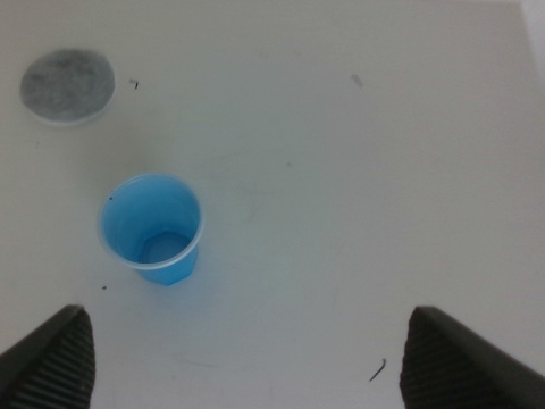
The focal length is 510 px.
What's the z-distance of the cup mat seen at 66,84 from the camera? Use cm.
46.4 centimetres, roughly.
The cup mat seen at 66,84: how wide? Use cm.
Just about 8.3 centimetres.
